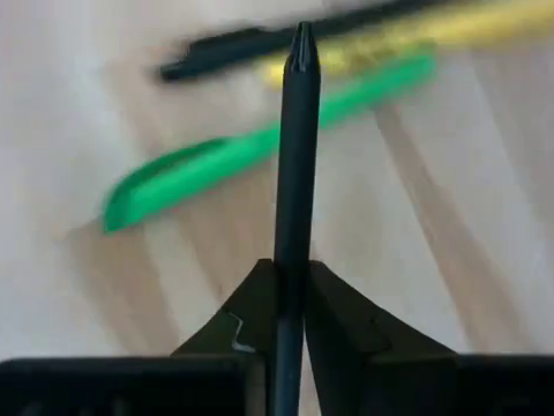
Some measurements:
(1) Depth estimate for the black pen near (x=294, y=208), please. Report lengths in centimetres.
Solution: 9 centimeters
(2) How far off is the point at (x=232, y=304) from whoever took this picture? Report lengths in centimetres.
Solution: 8 centimeters
(3) Can you tell me whether the point at (x=9, y=279) or the point at (x=541, y=329) is closer to the camera?
Solution: the point at (x=9, y=279)
(4) Find the distance between the point at (x=457, y=184) and the camera. Report lengths in centimetres.
Solution: 16 centimeters
(5) What's the camera's distance to the point at (x=341, y=398)? Report lengths in centimetres.
Solution: 7 centimeters
(6) Find the distance between the point at (x=324, y=157) and the camera. Report lengths in centimetres.
Solution: 15 centimeters
(7) Now find how far the black pen near (x=294, y=208) is from the point at (x=324, y=157). Report lengths in centimetres.
Solution: 6 centimeters
